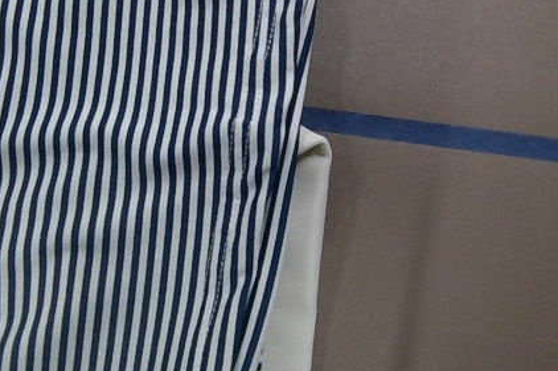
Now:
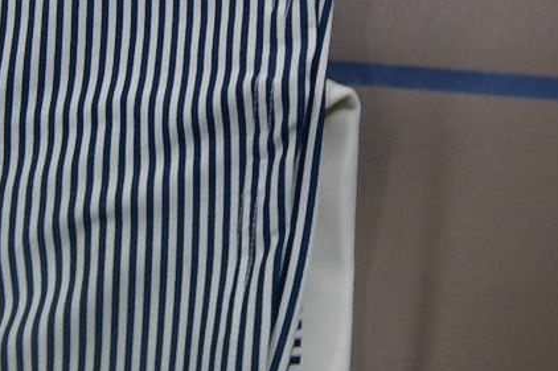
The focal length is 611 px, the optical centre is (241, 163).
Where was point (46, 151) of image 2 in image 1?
[23, 177]
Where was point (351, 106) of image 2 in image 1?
[322, 153]
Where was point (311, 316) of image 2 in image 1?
[271, 359]
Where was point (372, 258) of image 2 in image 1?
[333, 301]
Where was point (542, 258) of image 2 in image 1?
[498, 309]
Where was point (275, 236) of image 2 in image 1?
[242, 277]
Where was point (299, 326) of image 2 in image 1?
[258, 369]
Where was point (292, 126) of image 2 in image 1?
[266, 169]
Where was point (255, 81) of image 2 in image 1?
[232, 122]
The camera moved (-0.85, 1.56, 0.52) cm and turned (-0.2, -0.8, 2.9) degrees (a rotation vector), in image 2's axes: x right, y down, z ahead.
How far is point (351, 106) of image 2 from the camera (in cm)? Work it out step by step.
Match in image 1: (322, 153)
Lens distortion: small
With the camera's turn undone = (322, 153) rotated by (0.2, 0.8, -2.9) degrees = (330, 147)
Disparity in y = 147 - 106 = 41 px
Pixels from centre = 147 - 163 = -16 px
Depth = (focal length * move down - pixels from centre * move ahead) / disparity = (611 * 1.56 - (-16) * 0.52) / 41 = (953.16 - (-8.32)) / 41 = 961.48 / 41 = 23.5 cm
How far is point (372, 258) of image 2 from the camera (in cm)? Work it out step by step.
Match in image 1: (333, 301)
Lens distortion: small
With the camera's turn undone = (333, 301) rotated by (0.2, 0.8, -2.9) degrees = (348, 294)
Disparity in y = 294 - 258 = 36 px
Pixels from centre = 294 - 163 = 131 px
Depth = (focal length * move down - pixels from centre * move ahead) / disparity = (611 * 1.56 - 131 * 0.52) / 36 = (953.16 - 68.12) / 36 = 885.04 / 36 = 24.6 cm
